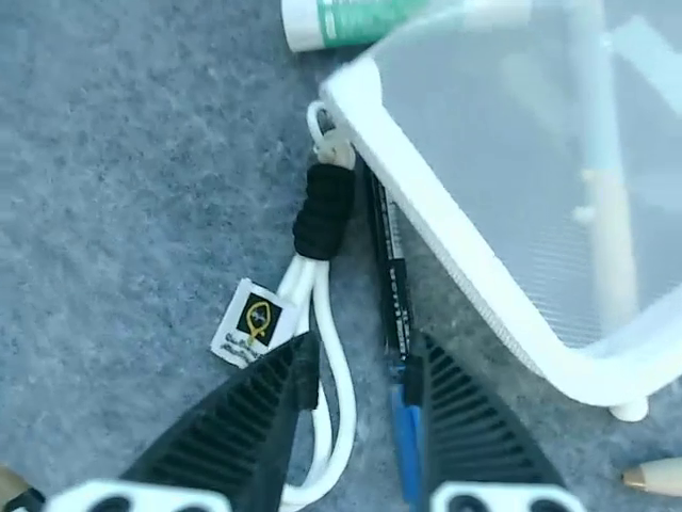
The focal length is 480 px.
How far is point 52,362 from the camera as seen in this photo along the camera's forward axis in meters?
0.185

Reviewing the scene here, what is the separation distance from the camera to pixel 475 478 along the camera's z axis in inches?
3.18

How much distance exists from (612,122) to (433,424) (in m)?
0.128

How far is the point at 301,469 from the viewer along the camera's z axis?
17.1 centimetres

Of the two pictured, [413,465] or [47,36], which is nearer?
[413,465]

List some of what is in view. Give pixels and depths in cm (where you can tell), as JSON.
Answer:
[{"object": "white cable", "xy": [333, 357]}, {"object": "paper tag", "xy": [254, 321], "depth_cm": 17.2}, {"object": "black tie", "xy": [325, 208]}, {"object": "black pen", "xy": [386, 268], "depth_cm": 16.7}]

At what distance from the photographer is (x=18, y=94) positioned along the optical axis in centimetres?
19.5

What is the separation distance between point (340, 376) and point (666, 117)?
0.466 feet

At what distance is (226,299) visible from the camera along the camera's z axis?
0.584 feet

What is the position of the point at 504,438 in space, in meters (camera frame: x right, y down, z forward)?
(0.029, 0.034, 0.091)

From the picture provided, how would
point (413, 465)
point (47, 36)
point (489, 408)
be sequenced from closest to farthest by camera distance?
point (489, 408) < point (413, 465) < point (47, 36)

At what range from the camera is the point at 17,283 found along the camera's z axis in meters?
0.189

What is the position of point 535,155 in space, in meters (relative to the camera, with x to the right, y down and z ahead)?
(0.062, -0.034, 0.164)

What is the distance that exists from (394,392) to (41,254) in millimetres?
146

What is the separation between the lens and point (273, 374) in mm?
109

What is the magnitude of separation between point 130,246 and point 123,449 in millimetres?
75

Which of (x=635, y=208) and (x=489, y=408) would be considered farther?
(x=635, y=208)

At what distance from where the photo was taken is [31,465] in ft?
0.600
